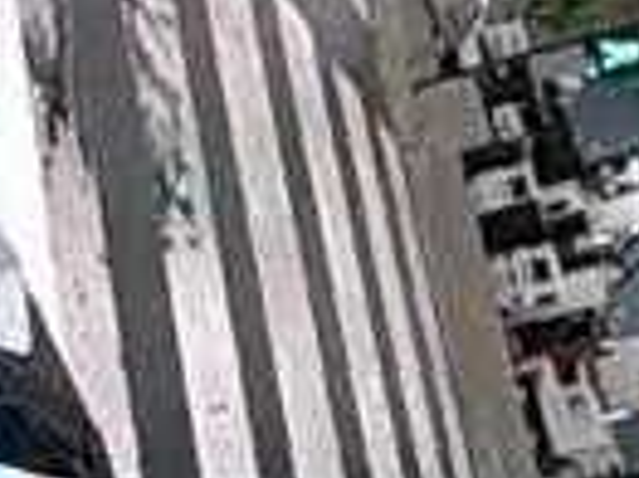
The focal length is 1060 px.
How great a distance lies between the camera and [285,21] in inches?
181.25

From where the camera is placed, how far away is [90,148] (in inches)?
95.67

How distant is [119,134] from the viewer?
2.604 metres

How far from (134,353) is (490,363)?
549.0cm

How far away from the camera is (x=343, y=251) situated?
456.0 cm

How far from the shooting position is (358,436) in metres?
3.998

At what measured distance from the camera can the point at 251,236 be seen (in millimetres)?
3368

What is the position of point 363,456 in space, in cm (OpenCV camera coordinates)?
(15.2, 82.0, 397.7)

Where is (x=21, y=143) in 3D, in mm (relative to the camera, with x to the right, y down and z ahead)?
(-148, -47, 515)

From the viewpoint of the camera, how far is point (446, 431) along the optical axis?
5.817 metres

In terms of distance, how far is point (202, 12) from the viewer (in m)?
3.484

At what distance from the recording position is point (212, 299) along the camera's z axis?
114.59 inches

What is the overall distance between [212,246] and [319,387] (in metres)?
0.853

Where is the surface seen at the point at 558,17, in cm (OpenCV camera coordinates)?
(180.7, -170.3, 868.4)
